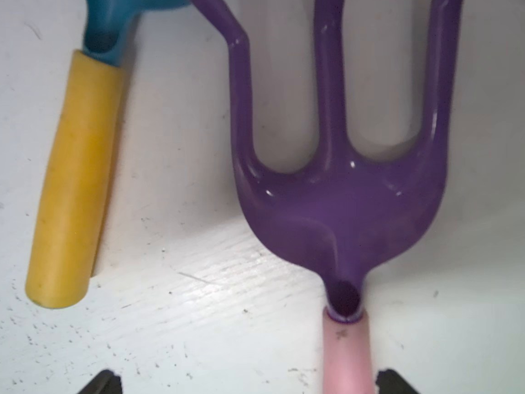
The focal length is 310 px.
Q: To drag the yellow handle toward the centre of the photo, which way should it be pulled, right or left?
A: right
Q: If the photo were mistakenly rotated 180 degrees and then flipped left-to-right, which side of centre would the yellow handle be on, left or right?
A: left
